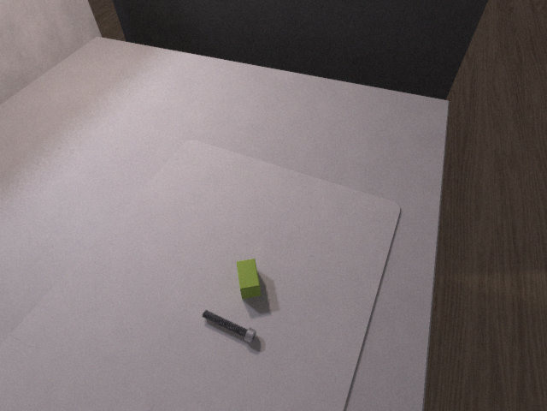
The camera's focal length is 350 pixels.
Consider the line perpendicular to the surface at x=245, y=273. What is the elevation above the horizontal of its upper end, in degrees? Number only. 90
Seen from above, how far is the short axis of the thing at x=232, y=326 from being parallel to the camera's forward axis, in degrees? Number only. 25
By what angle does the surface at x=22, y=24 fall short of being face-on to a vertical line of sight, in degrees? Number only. 90
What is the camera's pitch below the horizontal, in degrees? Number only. 51
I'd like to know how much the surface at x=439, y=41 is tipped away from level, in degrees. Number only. 90
